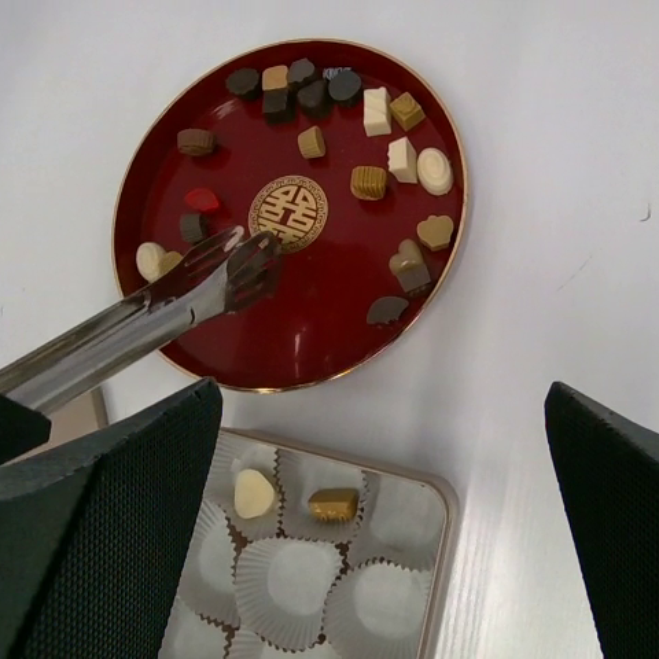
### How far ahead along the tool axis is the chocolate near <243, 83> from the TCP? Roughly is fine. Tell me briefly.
It's 39 centimetres.

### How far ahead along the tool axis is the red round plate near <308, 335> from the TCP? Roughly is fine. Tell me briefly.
It's 18 centimetres.

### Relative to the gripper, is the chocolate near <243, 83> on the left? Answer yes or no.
Yes.

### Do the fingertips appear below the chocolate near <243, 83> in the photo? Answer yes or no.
Yes.

